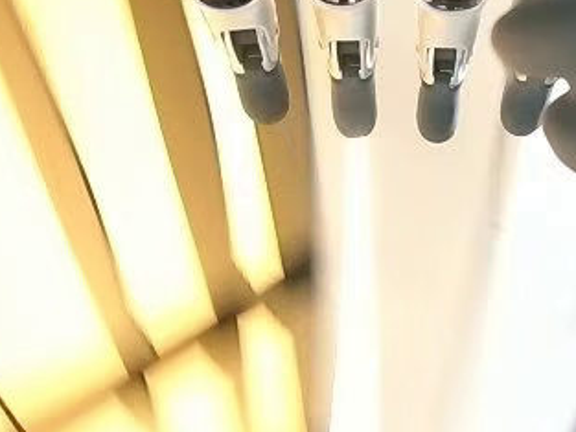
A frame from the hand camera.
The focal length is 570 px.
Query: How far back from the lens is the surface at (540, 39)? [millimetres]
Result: I'd estimate 57 mm.
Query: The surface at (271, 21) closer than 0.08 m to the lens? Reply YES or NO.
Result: NO.
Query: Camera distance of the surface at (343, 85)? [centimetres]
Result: Somewhere near 17.3 cm.
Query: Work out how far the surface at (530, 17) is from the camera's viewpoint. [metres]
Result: Looks like 0.057 m.
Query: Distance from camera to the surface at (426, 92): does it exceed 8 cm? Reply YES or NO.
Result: YES.
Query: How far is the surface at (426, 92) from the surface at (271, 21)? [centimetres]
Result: Straight line: 5.3 cm.
